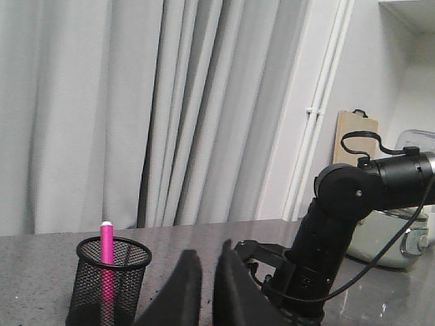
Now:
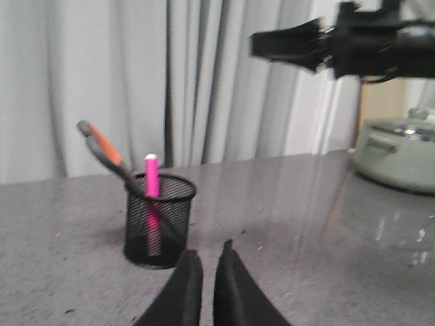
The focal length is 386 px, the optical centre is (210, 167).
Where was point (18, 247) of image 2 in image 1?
out of view
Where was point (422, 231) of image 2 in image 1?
[383, 306]
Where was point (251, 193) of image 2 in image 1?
hidden
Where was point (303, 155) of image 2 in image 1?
[274, 220]
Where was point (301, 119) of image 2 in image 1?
[273, 184]
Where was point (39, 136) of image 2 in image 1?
[10, 191]
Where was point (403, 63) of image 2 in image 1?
moved
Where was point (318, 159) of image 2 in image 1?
[288, 225]
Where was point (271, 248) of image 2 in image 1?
hidden
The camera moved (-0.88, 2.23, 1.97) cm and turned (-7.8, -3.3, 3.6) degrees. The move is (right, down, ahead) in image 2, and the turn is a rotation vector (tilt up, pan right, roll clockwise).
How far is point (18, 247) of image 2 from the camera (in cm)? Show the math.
Same point in image 1: out of view, so can't triangulate
Depth ≈ 47.2 cm
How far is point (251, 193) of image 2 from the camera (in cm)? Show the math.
Same point in image 1: hidden, so can't triangulate
Depth ≈ 76.4 cm
